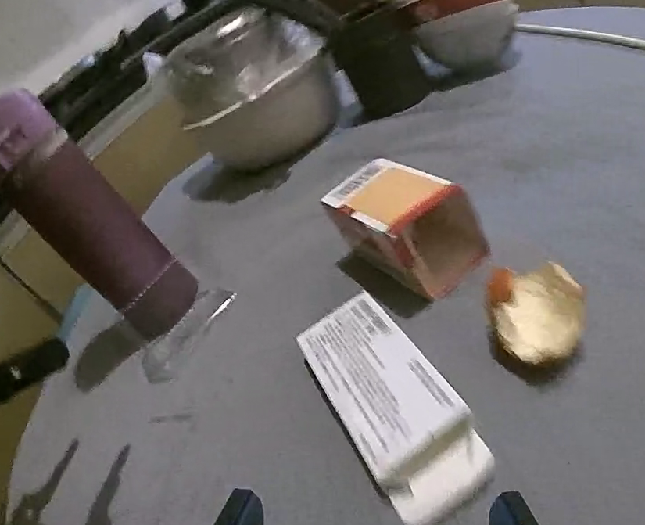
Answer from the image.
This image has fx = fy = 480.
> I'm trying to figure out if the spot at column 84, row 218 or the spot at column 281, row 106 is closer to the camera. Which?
It looks like the spot at column 84, row 218 is nearer.
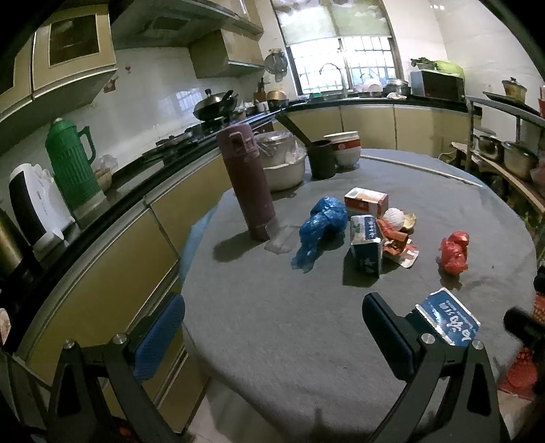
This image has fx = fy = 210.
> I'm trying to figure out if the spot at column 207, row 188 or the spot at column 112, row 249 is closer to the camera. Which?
It looks like the spot at column 112, row 249 is nearer.
